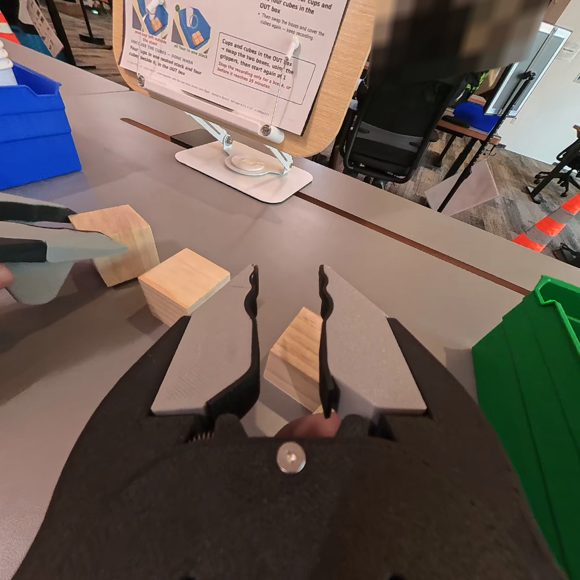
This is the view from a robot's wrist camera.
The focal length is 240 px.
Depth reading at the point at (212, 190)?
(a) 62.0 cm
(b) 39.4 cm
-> b
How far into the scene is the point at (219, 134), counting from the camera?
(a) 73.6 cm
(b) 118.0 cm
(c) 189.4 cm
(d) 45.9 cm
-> d
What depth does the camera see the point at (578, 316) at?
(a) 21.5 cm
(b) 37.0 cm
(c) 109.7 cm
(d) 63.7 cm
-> a
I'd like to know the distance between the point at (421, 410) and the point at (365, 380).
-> 1.5 cm
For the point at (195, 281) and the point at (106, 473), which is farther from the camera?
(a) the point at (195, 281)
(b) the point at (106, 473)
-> a
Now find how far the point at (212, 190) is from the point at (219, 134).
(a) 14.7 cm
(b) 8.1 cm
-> a
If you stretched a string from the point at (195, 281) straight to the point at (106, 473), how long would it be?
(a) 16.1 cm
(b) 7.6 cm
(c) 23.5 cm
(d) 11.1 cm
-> a
